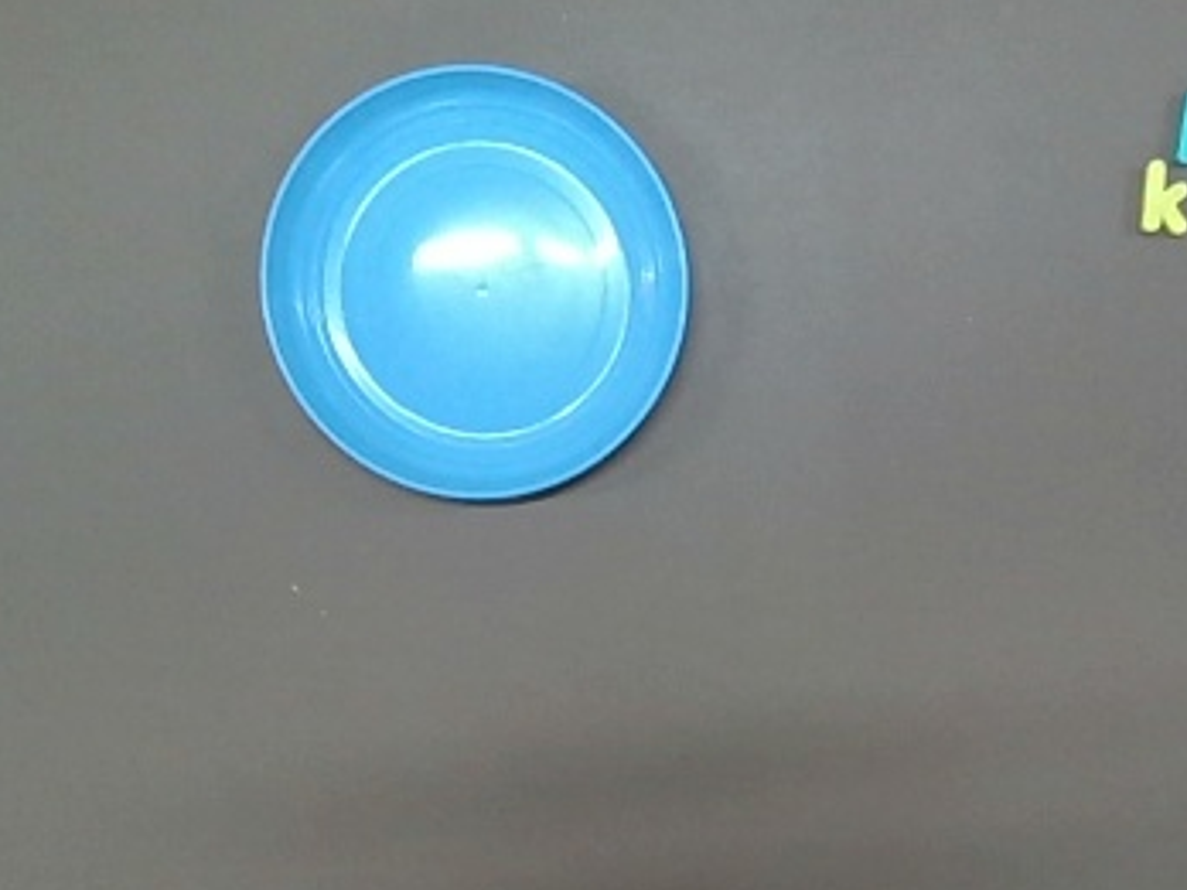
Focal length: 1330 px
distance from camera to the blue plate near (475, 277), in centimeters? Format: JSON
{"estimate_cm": 62.8}
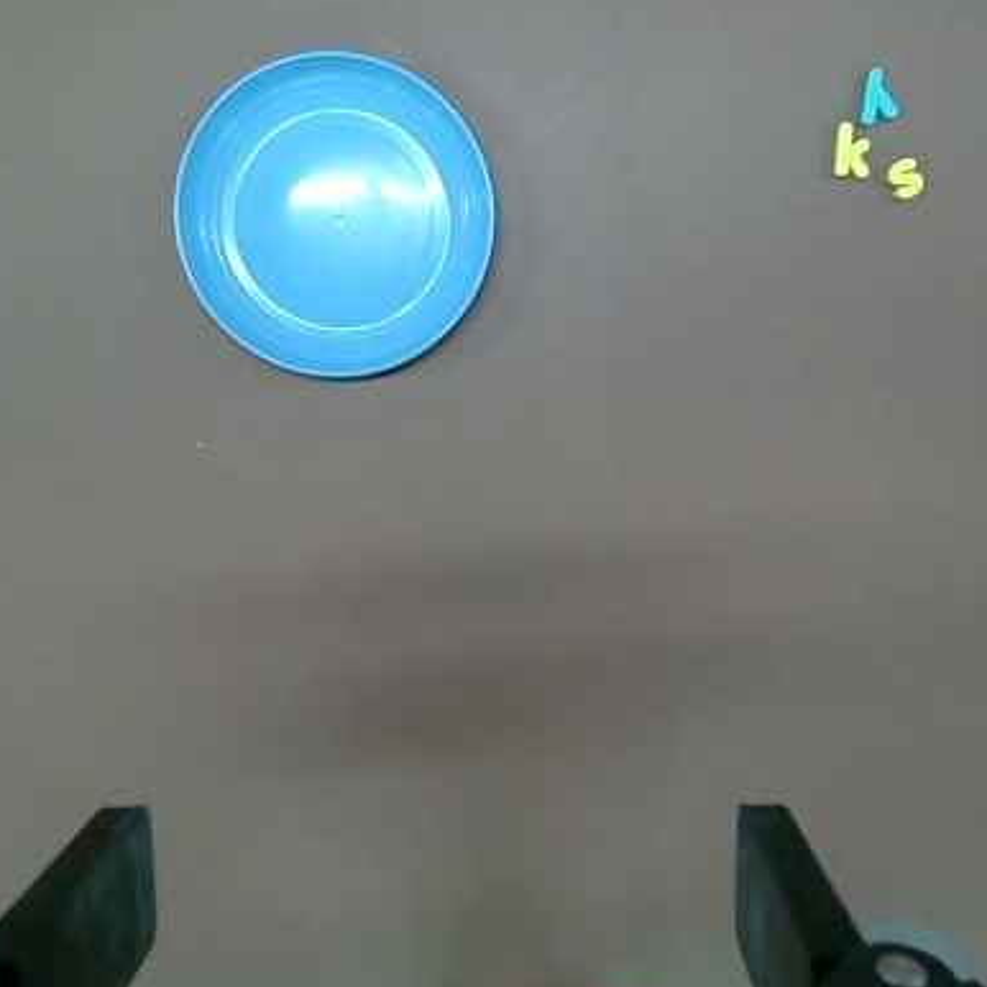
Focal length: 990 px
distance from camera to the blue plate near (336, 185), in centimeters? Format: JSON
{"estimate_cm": 62.5}
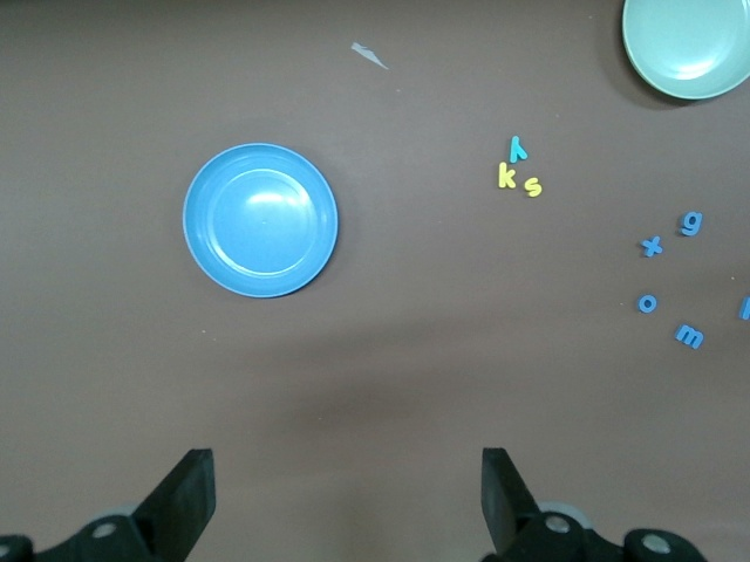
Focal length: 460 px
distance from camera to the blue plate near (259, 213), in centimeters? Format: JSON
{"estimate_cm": 59.9}
